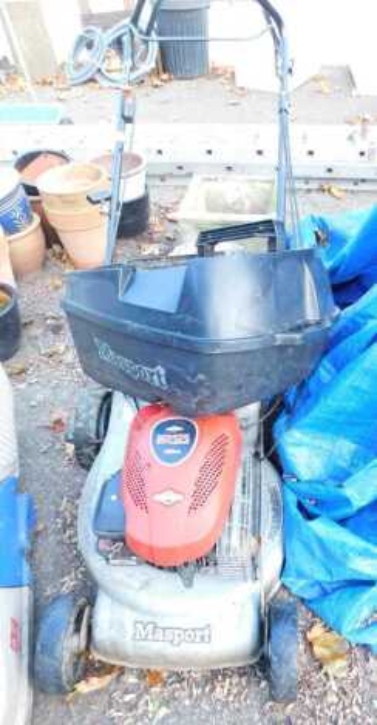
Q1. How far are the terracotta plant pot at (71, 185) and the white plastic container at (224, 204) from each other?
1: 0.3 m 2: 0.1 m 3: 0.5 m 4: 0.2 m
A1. 3

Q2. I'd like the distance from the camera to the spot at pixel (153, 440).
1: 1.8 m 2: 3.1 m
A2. 1

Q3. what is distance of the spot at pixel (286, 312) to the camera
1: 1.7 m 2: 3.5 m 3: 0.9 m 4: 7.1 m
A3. 1

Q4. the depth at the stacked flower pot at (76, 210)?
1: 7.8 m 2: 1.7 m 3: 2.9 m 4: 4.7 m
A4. 3

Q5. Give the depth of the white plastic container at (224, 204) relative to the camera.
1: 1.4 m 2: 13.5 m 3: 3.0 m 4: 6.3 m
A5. 3

